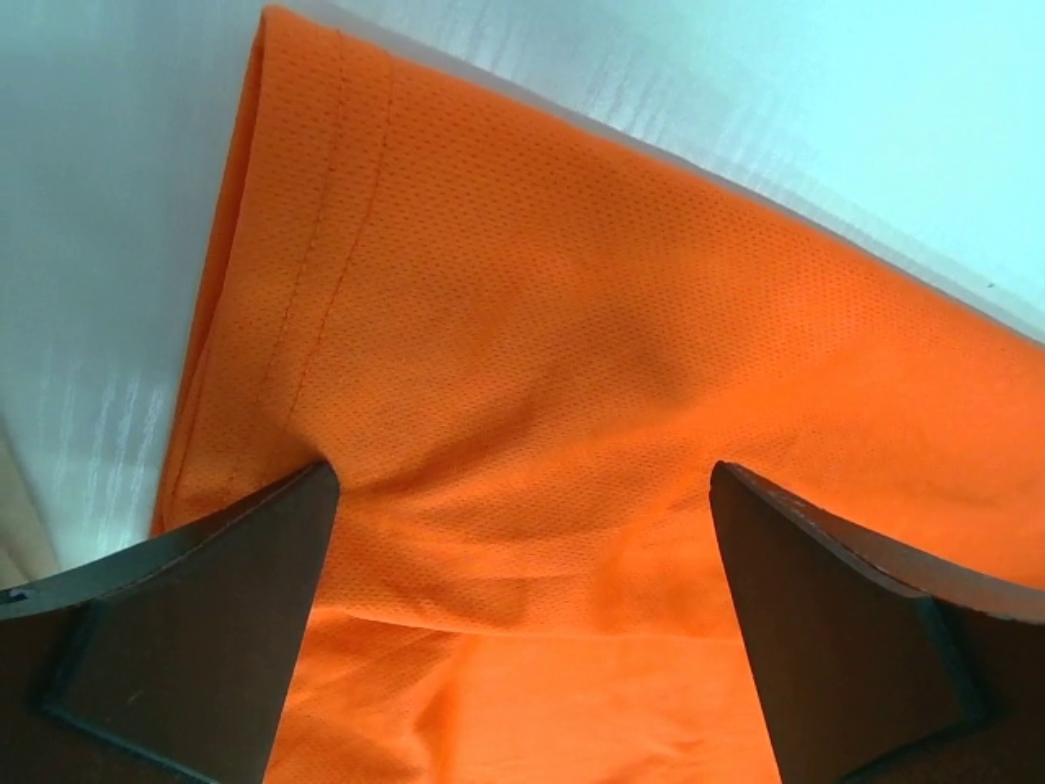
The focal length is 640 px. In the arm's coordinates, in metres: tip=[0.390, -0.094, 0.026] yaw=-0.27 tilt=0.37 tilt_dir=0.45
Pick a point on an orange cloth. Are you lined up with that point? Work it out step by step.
Orange cloth: at (520, 322)
Going straight down, the gripper lands at: (514, 465)
Gap right in the image ≈ 0.002 m
Gap up in the image ≈ 0.036 m
Image right, in the arm's axes = (cos(yaw), sin(yaw)) = (cos(-0.27), sin(-0.27)) = (0.964, -0.267)
Image up, in the arm's axes = (-sin(yaw), cos(yaw)) = (0.267, 0.964)
Move = gap right × image right + gap up × image up = 0.002 × (0.964, -0.267) + 0.036 × (0.267, 0.964) = (0.012, 0.034) m
New position = tip + move = (0.390, -0.094) + (0.012, 0.034) = (0.402, -0.060) m
Length of the move = √(0.012² + 0.034²) = 0.036 m
Lined up (within 0.02 m)? 0.036 ≥ 0.02, so no
